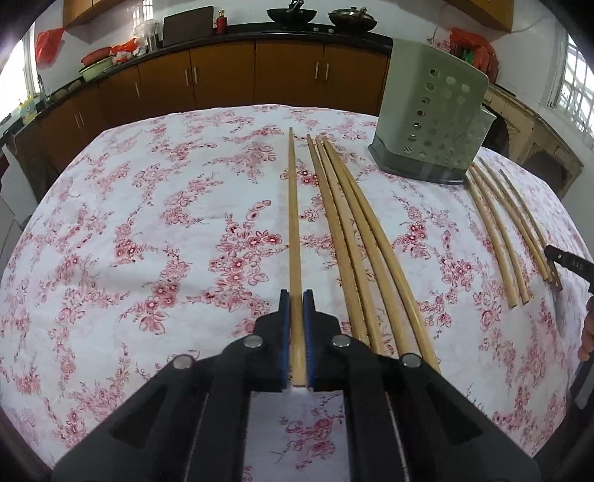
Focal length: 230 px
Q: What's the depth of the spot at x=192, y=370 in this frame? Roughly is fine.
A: I'd say 6 cm.
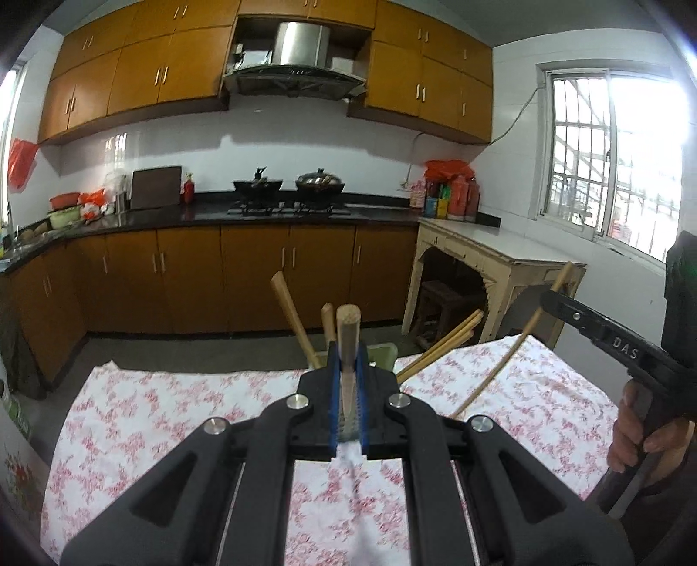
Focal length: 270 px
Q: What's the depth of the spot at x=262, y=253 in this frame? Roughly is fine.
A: I'd say 141 cm.
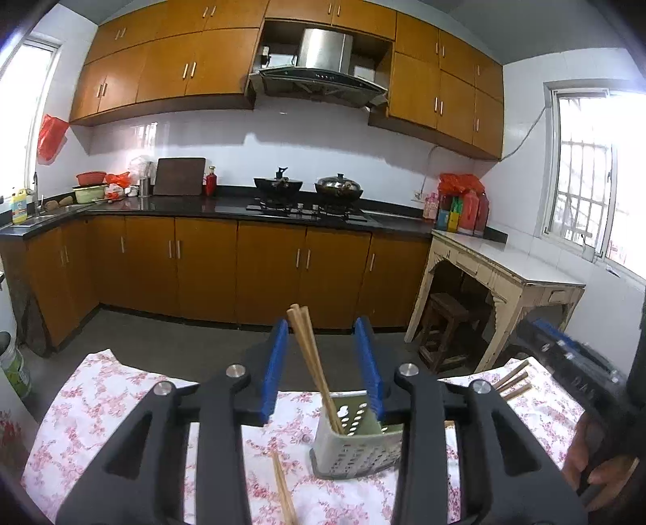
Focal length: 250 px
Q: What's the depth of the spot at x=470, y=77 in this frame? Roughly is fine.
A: I'd say 128 cm.
